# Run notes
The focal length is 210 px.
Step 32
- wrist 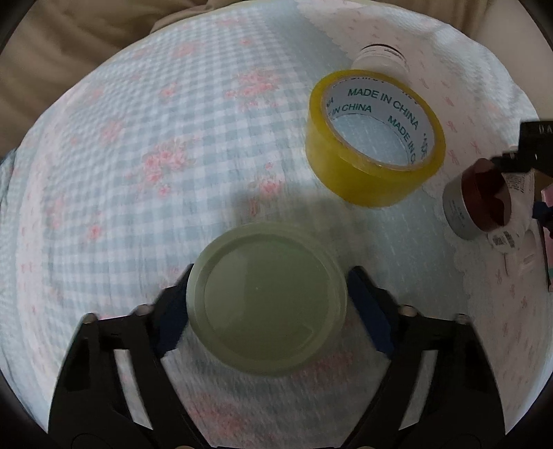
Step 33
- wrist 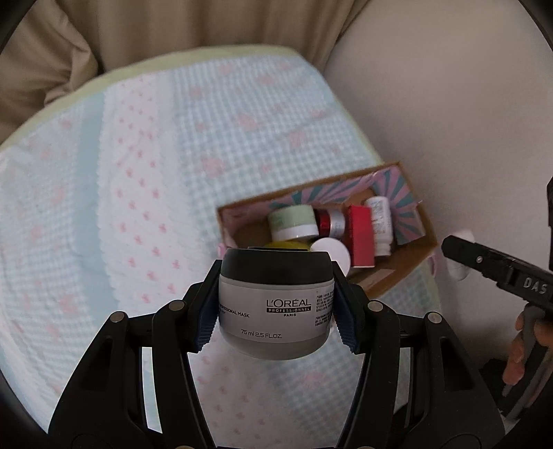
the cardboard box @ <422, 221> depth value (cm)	29.9
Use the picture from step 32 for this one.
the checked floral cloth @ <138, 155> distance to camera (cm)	16.1
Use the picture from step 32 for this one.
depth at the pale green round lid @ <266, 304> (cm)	8.4
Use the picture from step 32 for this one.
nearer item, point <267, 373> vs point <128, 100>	point <267, 373>
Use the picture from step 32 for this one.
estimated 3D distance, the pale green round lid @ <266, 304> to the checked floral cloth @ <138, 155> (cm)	17.2
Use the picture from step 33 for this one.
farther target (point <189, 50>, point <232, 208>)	point <189, 50>
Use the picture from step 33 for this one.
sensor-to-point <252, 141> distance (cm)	37.0
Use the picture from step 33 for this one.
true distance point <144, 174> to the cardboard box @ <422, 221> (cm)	48.4
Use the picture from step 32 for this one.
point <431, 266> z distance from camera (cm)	11.8
